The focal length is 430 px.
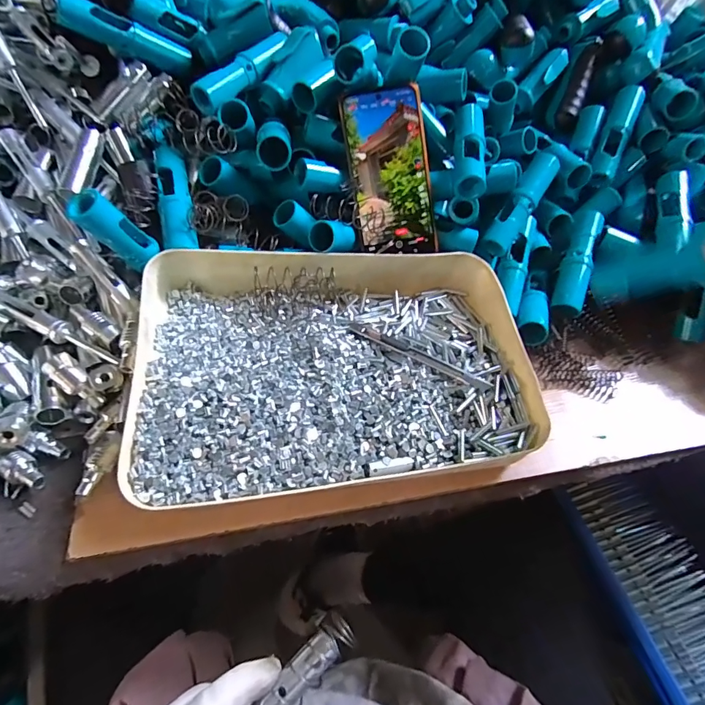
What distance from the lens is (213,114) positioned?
408mm

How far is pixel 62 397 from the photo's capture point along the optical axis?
34.2cm

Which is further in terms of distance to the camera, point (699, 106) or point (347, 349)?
point (699, 106)

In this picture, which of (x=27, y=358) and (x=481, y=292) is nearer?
(x=27, y=358)

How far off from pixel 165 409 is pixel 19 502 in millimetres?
135

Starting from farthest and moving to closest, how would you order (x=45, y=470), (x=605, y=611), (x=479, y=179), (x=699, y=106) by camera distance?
(x=605, y=611)
(x=699, y=106)
(x=479, y=179)
(x=45, y=470)

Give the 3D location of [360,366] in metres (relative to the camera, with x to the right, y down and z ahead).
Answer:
(0.007, 0.012, 0.379)

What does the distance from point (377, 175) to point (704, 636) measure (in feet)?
2.124

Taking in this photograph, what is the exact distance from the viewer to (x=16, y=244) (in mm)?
391

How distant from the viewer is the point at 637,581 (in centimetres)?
54.1

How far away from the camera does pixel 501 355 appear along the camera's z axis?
0.400 meters

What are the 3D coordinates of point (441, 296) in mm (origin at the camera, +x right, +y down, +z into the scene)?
(94, -60, 455)

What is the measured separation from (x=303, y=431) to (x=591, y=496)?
487mm

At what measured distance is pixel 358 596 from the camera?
663 millimetres

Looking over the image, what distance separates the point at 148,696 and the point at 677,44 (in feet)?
3.159

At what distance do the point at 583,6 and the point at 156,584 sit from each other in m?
0.896

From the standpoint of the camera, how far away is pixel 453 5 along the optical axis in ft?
1.548

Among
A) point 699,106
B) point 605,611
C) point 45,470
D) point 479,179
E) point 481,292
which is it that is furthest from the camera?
point 605,611

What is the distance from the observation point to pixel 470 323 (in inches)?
16.98

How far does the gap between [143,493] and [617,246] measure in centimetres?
49.9

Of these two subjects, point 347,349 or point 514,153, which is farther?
point 514,153

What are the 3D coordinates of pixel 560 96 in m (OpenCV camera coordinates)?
(0.258, -0.319, 0.531)

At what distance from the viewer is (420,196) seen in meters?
0.421
